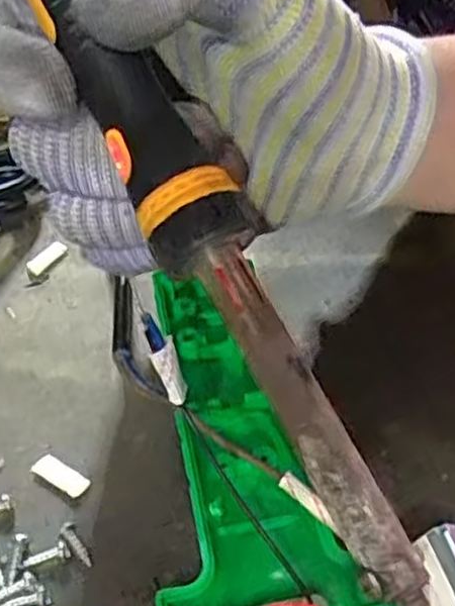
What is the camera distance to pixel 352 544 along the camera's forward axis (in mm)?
158

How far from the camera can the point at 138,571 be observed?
0.704ft

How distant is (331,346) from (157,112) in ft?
0.372

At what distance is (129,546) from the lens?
21.9cm

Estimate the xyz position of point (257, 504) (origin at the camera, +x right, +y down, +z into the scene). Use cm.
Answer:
(0.8, 5.7, 21.0)

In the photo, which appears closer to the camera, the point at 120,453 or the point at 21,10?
the point at 21,10

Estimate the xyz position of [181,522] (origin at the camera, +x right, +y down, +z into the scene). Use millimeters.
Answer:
(-14, 66, 223)

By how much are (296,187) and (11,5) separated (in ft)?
0.310

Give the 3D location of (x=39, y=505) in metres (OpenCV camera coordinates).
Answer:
(-0.057, 0.062, 0.227)

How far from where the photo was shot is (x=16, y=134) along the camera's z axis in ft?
0.658

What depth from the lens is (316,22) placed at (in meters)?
0.194

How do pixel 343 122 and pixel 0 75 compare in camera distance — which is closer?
pixel 0 75

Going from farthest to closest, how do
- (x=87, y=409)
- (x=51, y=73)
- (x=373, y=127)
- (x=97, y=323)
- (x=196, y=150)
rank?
(x=97, y=323)
(x=87, y=409)
(x=373, y=127)
(x=196, y=150)
(x=51, y=73)

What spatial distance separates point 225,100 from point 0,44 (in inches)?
2.44

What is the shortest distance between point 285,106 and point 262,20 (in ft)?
0.082

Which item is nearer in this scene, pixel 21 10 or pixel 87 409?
pixel 21 10

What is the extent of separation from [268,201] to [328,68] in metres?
0.049

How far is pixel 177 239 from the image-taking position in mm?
169

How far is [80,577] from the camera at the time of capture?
0.698ft

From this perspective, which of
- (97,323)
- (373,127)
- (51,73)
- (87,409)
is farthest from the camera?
(97,323)

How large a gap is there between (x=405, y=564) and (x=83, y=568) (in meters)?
0.101

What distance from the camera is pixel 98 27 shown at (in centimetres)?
17.5

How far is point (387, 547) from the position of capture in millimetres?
156
